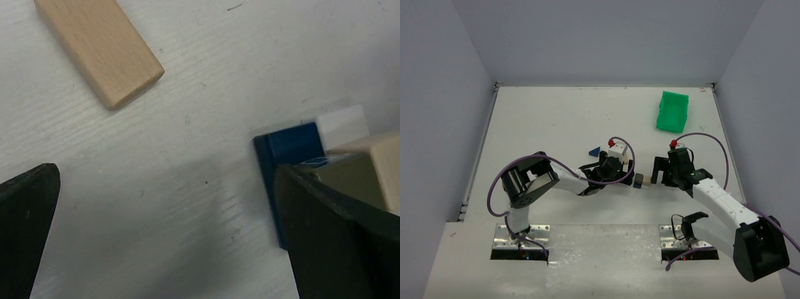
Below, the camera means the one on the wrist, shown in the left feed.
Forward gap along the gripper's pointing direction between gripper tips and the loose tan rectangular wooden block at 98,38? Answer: 54 mm.
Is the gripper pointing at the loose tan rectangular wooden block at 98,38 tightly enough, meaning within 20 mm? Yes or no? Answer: No.
